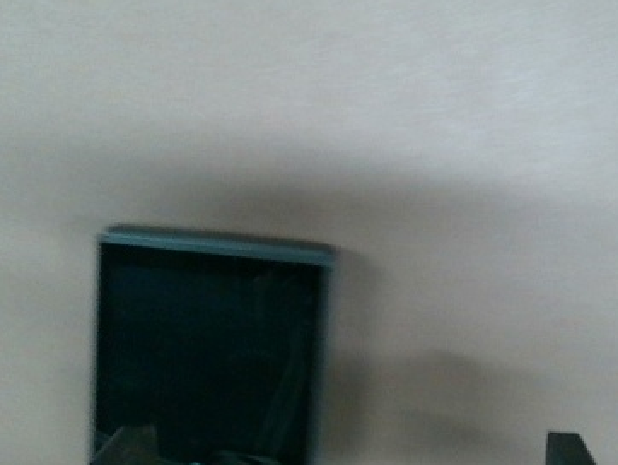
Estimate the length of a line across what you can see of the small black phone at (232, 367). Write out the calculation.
Physical size ≈ 6.9 cm
Edges: (97, 355), (319, 376)
Size in the image = sqrt((319 - 97)^2 + (376 - 355)^2) = 223 px
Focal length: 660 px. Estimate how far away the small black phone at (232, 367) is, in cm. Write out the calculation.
Depth = focal length * physical size / size in the image = 660 * 6.9 / 223 = 20.4 cm
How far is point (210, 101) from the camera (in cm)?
21.1
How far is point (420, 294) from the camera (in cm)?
21.5
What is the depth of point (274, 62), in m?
0.209
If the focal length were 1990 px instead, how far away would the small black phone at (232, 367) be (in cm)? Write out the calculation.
Depth = focal length * physical size / size in the image = 1990 * 6.9 / 223 = 61.6 cm
